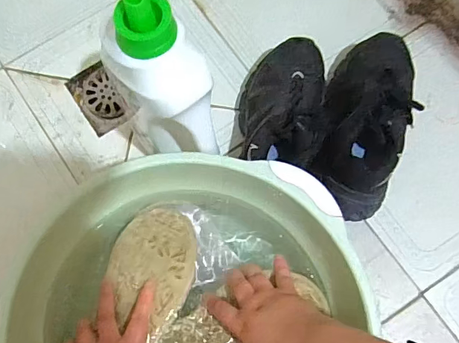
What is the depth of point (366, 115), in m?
0.48
